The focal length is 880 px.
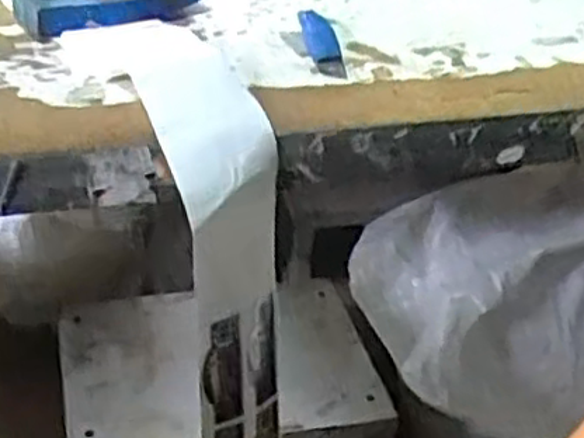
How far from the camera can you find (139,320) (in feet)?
3.765

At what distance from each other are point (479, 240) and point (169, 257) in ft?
1.756

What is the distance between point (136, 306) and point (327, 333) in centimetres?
26.1

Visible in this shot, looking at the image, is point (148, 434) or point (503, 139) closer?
point (503, 139)

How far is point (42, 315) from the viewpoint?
1.244 meters

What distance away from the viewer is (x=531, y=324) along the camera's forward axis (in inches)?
33.80

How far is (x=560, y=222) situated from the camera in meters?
0.824

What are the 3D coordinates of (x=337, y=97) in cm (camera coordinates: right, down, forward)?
(2.9, -7.7, 58.0)

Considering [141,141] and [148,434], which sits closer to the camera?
[141,141]

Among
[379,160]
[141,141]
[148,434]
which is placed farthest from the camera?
[148,434]

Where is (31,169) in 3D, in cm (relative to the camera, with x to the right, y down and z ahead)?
(-15.1, -2.8, 50.9)

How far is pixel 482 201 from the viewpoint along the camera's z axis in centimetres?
89.1

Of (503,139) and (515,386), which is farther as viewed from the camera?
(515,386)

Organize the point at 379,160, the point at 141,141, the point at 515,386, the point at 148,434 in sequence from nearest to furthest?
1. the point at 141,141
2. the point at 379,160
3. the point at 515,386
4. the point at 148,434

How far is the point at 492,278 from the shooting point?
79.2 cm

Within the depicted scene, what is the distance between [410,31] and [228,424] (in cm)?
35.0

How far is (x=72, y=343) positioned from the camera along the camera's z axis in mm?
1105

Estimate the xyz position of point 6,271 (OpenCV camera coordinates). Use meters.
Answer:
(-0.387, 0.072, 1.173)

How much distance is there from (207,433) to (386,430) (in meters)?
0.472

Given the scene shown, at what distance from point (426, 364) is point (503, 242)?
0.133 m

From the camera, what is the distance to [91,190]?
0.524 metres

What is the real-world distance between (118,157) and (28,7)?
17.6cm

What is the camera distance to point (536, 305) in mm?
860
